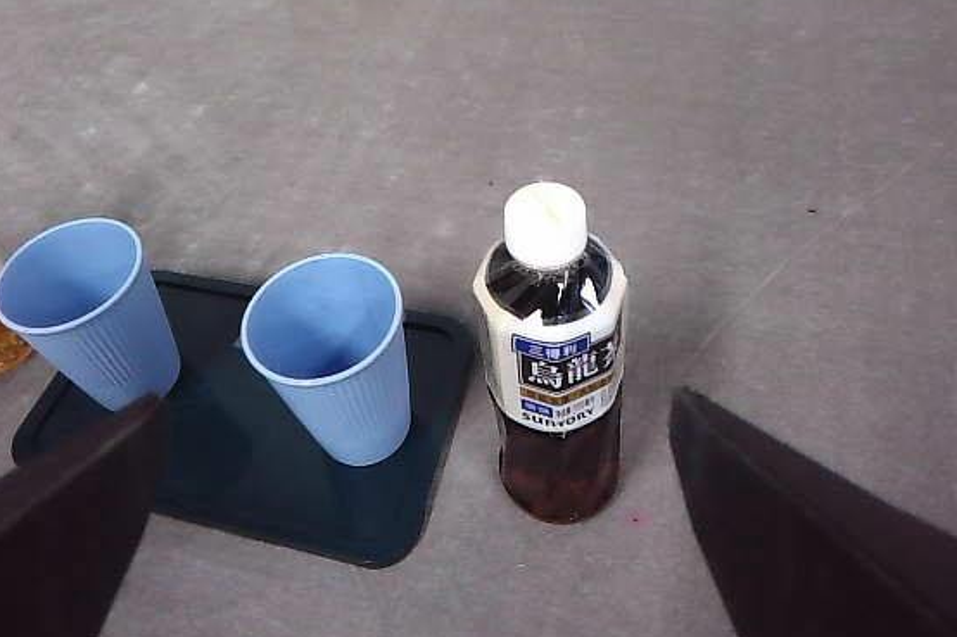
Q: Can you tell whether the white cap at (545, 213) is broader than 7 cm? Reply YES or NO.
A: NO.
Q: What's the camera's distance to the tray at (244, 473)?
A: Its depth is about 45.3 cm.
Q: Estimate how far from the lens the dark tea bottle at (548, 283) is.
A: 29.6 cm.
